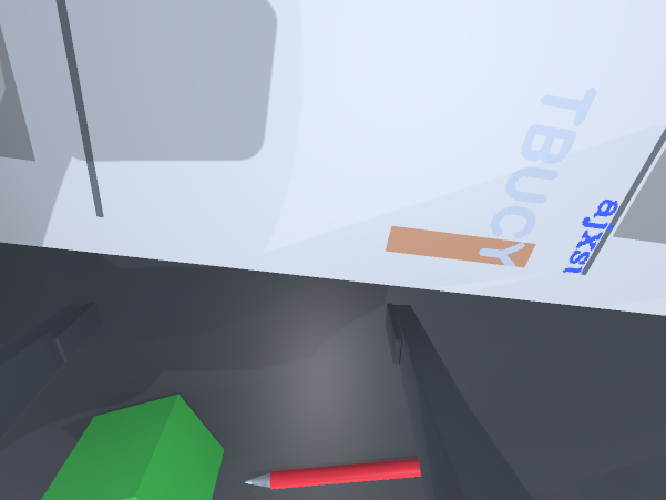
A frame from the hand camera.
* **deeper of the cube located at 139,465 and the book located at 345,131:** cube
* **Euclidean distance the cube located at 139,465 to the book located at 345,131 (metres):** 0.132
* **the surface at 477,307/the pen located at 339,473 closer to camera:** surface at 477,307
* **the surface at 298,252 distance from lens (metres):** 0.097
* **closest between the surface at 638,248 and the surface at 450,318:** surface at 638,248
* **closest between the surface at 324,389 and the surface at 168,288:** surface at 168,288
